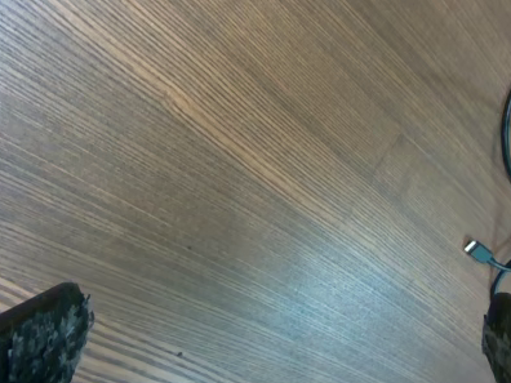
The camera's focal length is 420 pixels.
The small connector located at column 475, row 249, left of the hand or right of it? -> Right.
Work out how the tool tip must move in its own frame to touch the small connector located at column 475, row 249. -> 18.1 cm right, 18.6 cm down and 25.9 cm forward.
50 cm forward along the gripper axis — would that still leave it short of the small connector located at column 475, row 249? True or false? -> False.
